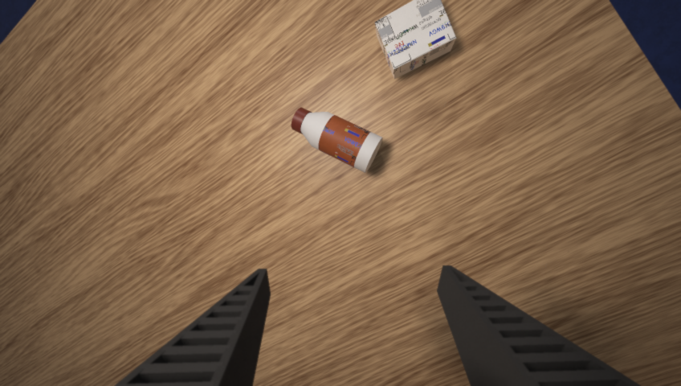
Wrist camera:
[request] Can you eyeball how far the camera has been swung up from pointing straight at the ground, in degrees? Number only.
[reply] 13
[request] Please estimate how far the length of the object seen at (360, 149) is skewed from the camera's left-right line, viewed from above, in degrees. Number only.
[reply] 26
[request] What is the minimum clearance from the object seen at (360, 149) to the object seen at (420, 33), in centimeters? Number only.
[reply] 7.1
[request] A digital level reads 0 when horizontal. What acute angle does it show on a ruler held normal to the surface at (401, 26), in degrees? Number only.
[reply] 90
